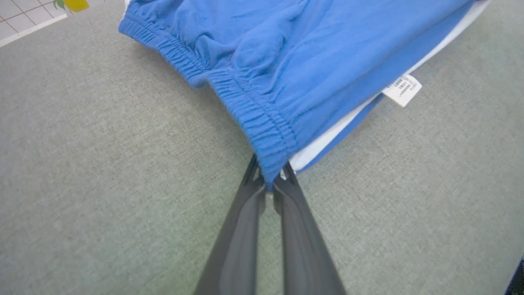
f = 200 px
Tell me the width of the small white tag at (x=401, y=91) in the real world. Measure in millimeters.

Roughly 15 millimeters.

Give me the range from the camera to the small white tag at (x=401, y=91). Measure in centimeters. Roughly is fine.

About 13 centimeters.

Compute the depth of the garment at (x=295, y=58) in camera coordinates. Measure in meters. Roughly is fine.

0.13 meters or so.

